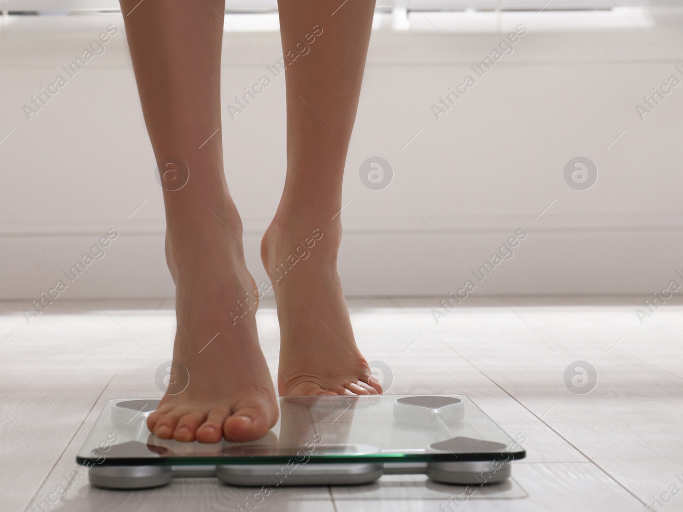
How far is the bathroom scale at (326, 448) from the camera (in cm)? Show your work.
Edges: (77, 453), (524, 451)
Real span ~ 34.8 cm
Apparent span = sqrt((524 - 77)**2 + (453 - 451)**2) = 447 px
Focal length ~ 740 px
Distance from the camera = focal length * real span / apparent span = 740 * 34.8 / 447 = 57.6 cm
